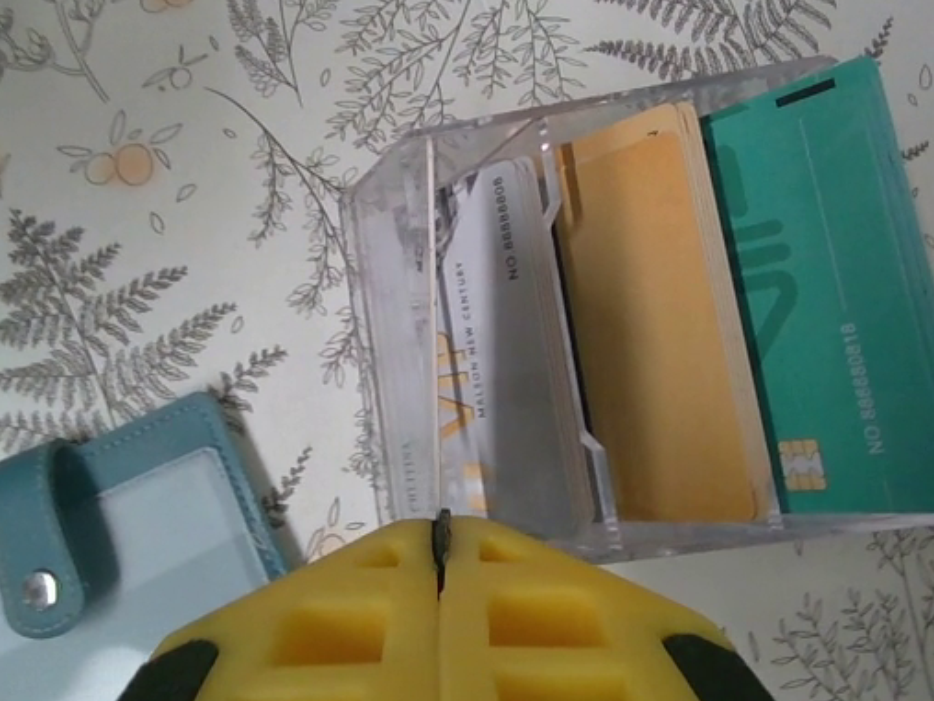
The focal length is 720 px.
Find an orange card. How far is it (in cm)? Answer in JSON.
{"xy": [662, 339], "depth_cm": 16.0}
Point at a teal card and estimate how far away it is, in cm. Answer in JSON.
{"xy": [826, 300], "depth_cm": 15.4}
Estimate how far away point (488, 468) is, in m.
0.171
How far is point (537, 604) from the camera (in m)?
0.071
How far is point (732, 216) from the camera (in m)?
0.167
